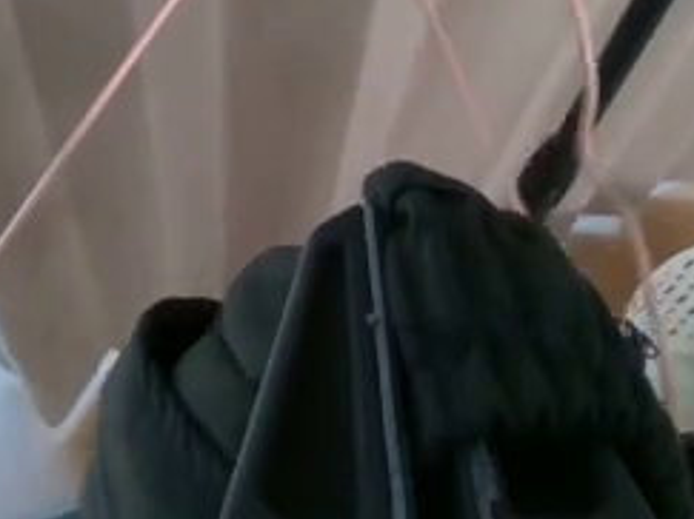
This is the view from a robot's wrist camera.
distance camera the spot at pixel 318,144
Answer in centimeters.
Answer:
98.2 centimeters, roughly.
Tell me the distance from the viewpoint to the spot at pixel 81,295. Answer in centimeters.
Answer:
Close to 109.3 centimeters.
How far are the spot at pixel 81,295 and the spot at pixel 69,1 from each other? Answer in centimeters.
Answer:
Roughly 47.1 centimeters in a straight line.
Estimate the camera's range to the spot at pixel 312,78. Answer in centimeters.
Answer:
I'd estimate 89.5 centimeters.
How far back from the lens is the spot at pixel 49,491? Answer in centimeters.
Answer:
About 126.0 centimeters from the camera.
